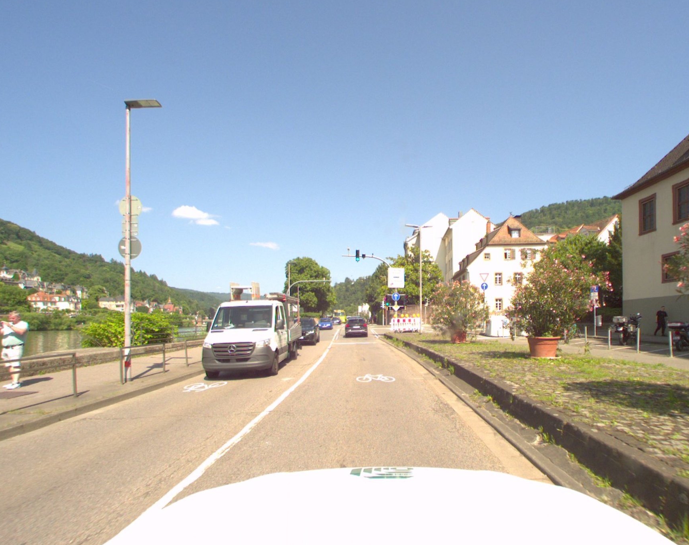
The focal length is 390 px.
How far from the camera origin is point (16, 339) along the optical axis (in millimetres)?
9353

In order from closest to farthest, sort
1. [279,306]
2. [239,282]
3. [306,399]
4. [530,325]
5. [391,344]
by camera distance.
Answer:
1. [306,399]
2. [530,325]
3. [279,306]
4. [239,282]
5. [391,344]

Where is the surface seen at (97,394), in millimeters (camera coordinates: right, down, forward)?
(-5139, 2545, 8356)

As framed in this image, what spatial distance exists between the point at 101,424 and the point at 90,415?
977 millimetres

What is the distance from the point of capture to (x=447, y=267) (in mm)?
66853

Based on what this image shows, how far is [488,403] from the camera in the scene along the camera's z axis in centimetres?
593

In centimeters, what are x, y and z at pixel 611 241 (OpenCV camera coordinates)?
(2378, -275, 3312)

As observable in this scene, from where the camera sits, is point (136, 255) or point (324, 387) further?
point (136, 255)

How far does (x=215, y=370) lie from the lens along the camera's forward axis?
11.2 m

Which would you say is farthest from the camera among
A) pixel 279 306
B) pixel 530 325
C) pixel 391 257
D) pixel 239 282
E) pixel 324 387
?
pixel 391 257

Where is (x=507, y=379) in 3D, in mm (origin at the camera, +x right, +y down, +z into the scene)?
(2809, 1800, 6317)

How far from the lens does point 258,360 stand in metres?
10.7

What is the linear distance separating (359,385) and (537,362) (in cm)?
411

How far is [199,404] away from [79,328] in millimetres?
14675

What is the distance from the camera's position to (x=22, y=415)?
6.57 m

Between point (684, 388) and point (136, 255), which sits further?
point (136, 255)

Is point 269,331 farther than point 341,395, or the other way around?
point 269,331

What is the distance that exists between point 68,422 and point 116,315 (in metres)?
15.7

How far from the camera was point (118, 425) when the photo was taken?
6.07 metres

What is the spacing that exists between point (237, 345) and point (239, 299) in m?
4.31

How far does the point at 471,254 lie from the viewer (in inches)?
1978

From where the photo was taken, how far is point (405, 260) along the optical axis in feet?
169

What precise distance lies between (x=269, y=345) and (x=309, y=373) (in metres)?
1.38
